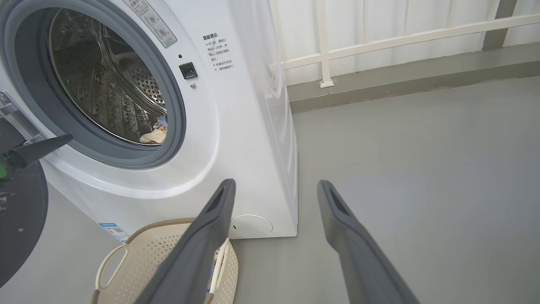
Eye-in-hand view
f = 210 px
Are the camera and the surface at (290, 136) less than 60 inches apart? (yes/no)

yes

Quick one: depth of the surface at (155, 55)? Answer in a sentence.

The surface at (155, 55) sits about 11.7 inches away.

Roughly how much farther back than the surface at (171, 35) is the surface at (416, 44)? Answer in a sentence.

The surface at (416, 44) sits 27.7 inches further back.

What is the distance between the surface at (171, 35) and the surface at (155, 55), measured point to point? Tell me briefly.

About 1.6 inches.

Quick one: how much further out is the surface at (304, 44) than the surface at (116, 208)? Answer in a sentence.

I'd say 17.2 inches.

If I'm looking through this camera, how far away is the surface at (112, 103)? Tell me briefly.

22.0 inches.

